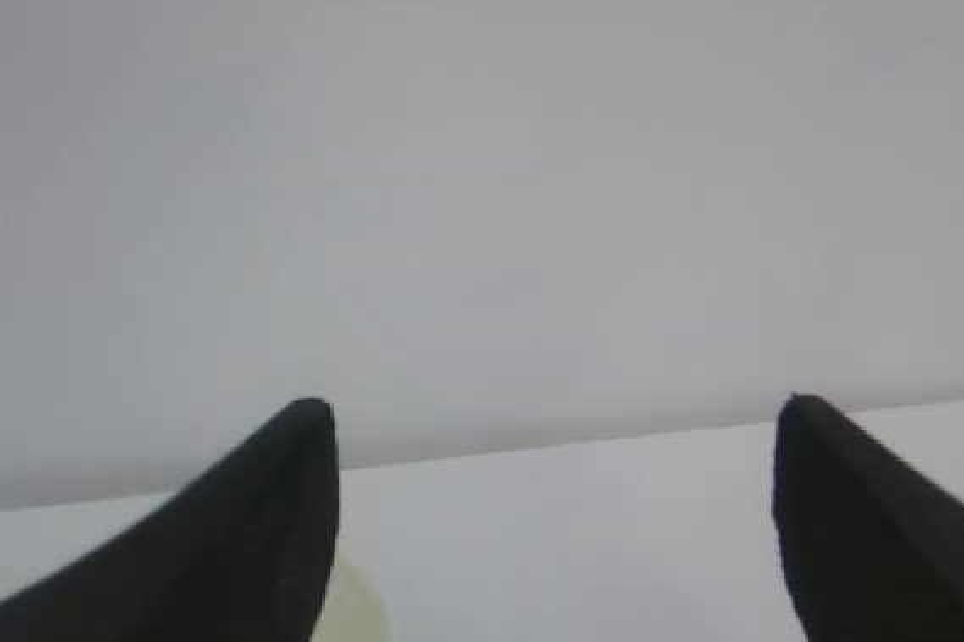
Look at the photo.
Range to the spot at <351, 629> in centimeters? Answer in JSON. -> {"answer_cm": 22.6}
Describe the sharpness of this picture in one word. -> Blurry
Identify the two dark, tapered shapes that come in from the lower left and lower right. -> They look like the fingers of the gripper that the camera is mounted on.
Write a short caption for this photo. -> Open black gripper above a white surface
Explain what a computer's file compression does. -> File compression encodes data so that it takes up less storage space.
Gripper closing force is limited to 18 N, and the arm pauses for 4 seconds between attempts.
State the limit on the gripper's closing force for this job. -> The gripper's closing force is limited to 18 N.
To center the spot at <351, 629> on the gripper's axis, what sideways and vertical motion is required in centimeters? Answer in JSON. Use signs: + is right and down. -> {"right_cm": -5.4, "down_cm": 10.6}
